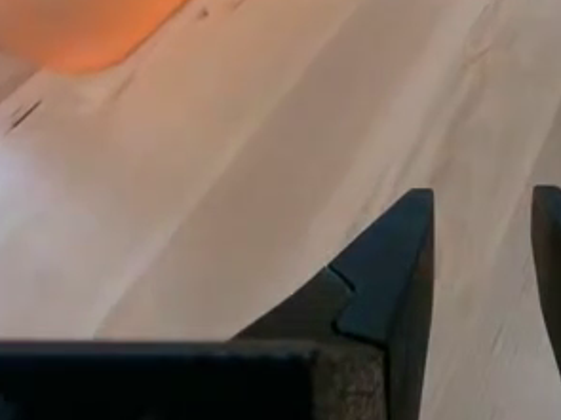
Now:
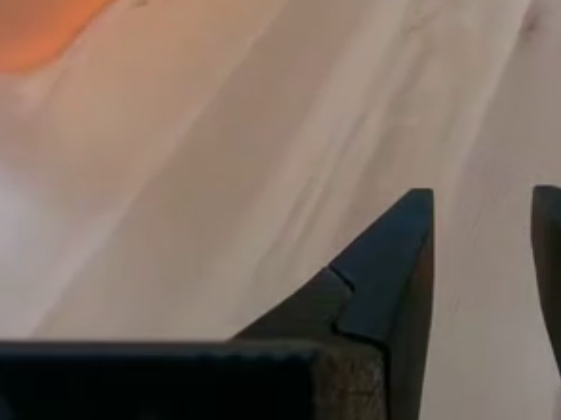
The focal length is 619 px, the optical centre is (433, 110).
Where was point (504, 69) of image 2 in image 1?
[559, 107]
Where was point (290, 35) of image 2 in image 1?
[347, 57]
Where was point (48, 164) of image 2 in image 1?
[108, 168]
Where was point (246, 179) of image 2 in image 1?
[301, 199]
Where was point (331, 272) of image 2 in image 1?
on the gripper
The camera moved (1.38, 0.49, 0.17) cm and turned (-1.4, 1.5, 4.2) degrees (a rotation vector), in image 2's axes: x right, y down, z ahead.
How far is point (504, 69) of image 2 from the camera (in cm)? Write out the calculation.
Same point in image 1: (559, 107)
Lens distortion: small
With the camera's turn undone = (559, 107) rotated by (1.4, -1.5, -4.2) degrees = (541, 83)
Disparity in x = 541 - 504 = 37 px
Pixels from centre = 541 - 433 = 108 px
Depth = (focal length * move right - pixels from centre * move ahead) / disparity = (619 * 1.38 - 108 * 0.17) / 37 = (854.22 - 18.36) / 37 = 835.86 / 37 = 22.6 cm
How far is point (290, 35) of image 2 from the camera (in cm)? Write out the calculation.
Same point in image 1: (347, 57)
Lens distortion: small
With the camera's turn undone = (347, 57) rotated by (1.4, -1.5, -4.2) degrees = (326, 49)
Disparity in x = 326 - 290 = 36 px
Pixels from centre = 326 - 433 = -107 px
Depth = (focal length * move right - pixels from centre * move ahead) / disparity = (619 * 1.38 - (-107) * 0.17) / 36 = (854.22 - (-18.19)) / 36 = 872.41 / 36 = 24.2 cm
